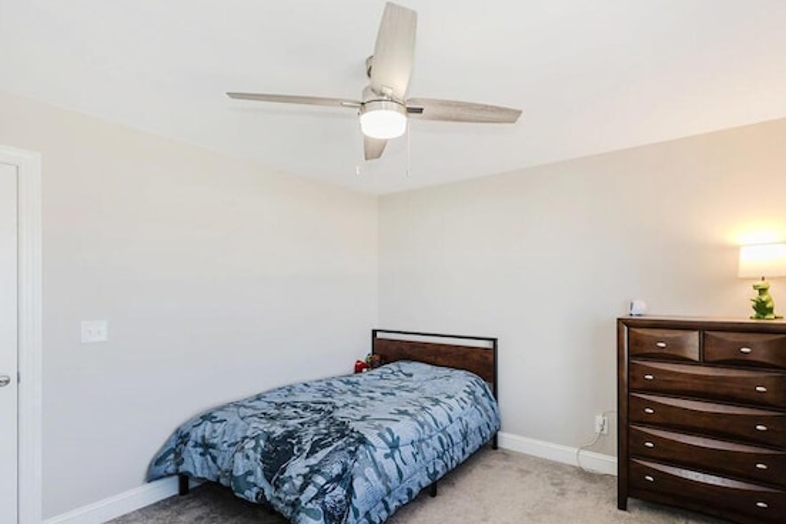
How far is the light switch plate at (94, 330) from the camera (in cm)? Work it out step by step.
Endpoints: (80, 331), (108, 331)
Actual size ~ 17.0 cm
Size in the image = 108 - 80 = 28 px
Focal length ~ 420 px
Depth = focal length * actual size / size in the image = 420 * 17.0 / 28 = 255.0 cm
